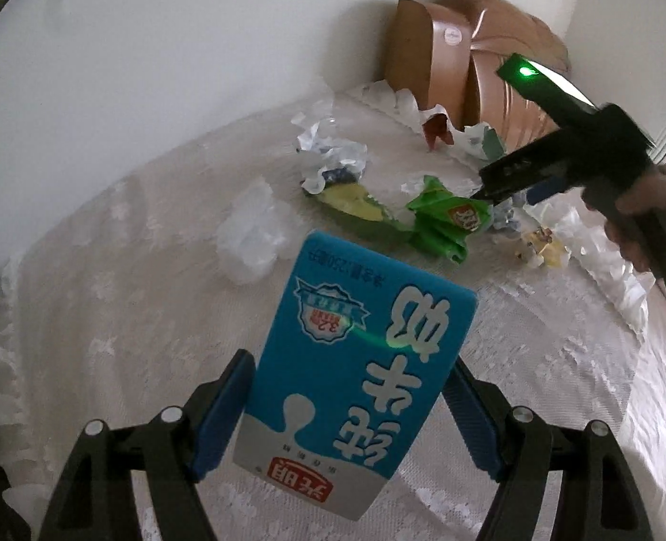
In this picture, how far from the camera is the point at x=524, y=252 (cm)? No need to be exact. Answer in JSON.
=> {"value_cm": 23}
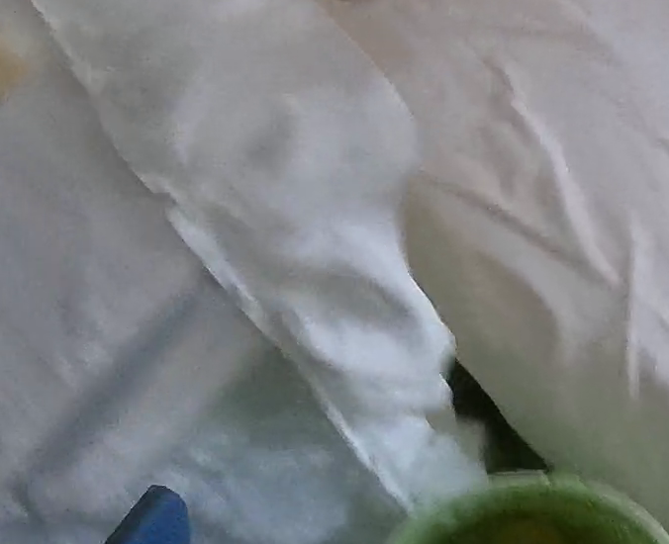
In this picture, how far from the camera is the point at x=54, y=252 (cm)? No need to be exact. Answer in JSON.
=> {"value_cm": 23}
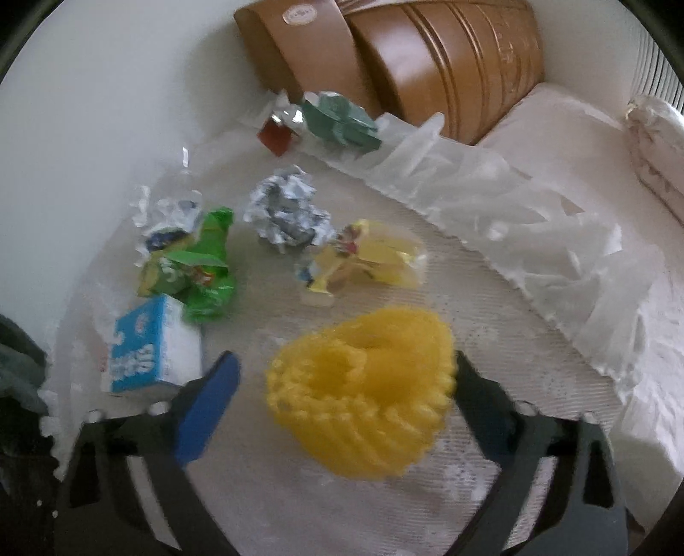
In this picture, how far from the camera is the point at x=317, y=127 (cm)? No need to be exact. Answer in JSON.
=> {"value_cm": 20}
